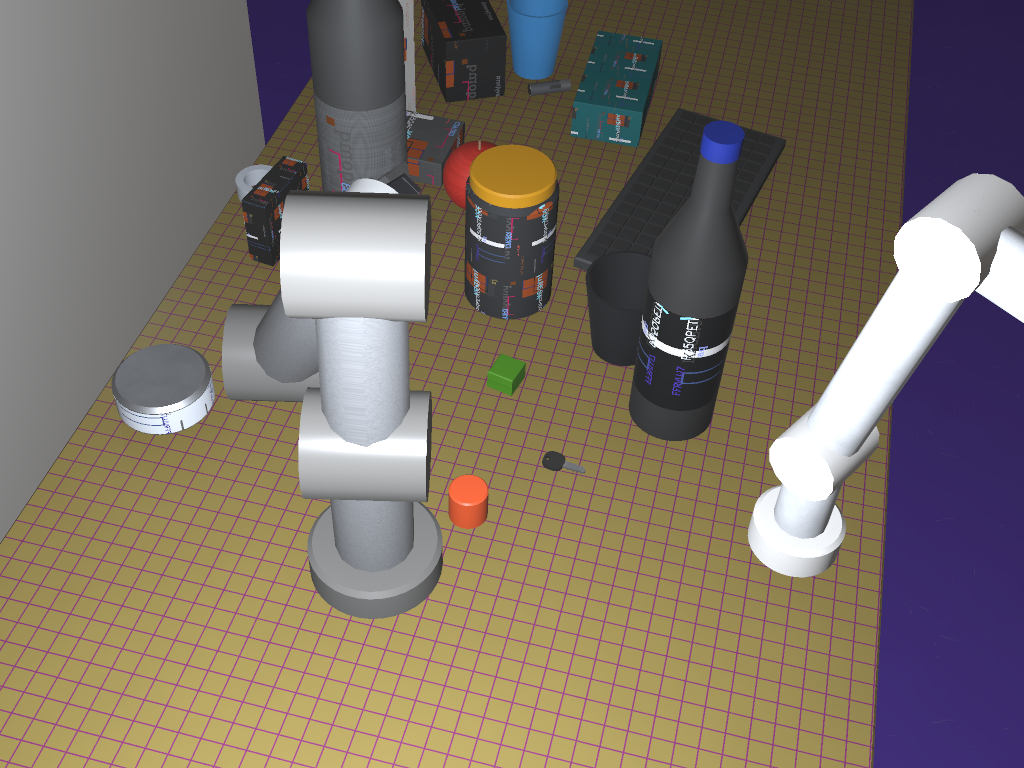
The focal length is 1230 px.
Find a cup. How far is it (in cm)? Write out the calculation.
Position in the image: (535, 35)
Edges: (510, 40), (559, 40)
Apparent size = 559 - 510 = 49 px
True size ≈ 5.7 cm
Depth = focal length × true size / apparent size = 1230 × 5.7 / 49 = 143.1 cm
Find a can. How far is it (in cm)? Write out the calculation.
Position in the image: (163, 389)
Edges: (115, 401), (211, 377)
Apparent size = √((211 - 115)² + (401 - 377)²) = 99 px
True size ≈ 8.3 cm
Depth = focal length × true size / apparent size = 1230 × 8.3 / 99 = 103.1 cm
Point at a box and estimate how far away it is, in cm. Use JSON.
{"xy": [464, 48], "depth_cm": 139.4}
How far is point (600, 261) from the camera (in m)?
1.14
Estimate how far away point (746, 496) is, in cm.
105.4
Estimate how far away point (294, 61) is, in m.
2.60
